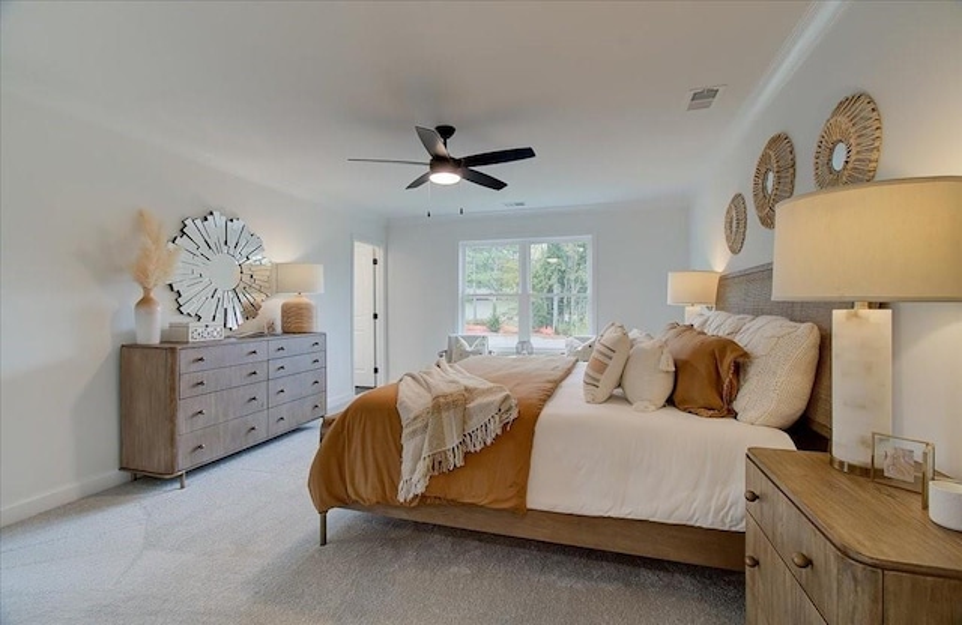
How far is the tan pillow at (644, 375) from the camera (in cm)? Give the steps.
Edge pixels: (649, 339), (649, 411)
Real span: about 35.2 cm
Span in pixels = 411 - 339 = 72 px
Focal length: about 440 px
Depth = focal length * real span / span in pixels = 440 * 35.2 / 72 = 215.1 cm
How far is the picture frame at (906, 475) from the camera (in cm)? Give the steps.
Edge pixels: (922, 441), (922, 509)
Real span: about 17.9 cm
Span in pixels = 509 - 441 = 68 px
Depth = focal length * real span / span in pixels = 440 * 17.9 / 68 = 115.8 cm
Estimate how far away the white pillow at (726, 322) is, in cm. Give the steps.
Edge pixels: (692, 318), (745, 325)
Real span: about 31.7 cm
Span in pixels = sqrt((745 - 692)^2 + (325 - 318)^2) = 53 px
Depth = focal length * real span / span in pixels = 440 * 31.7 / 53 = 263.2 cm
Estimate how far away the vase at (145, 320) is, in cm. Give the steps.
Edge pixels: (147, 289), (147, 345)
Real span: about 38.6 cm
Span in pixels = 345 - 289 = 56 px
Depth = focal length * real span / span in pixels = 440 * 38.6 / 56 = 303.3 cm
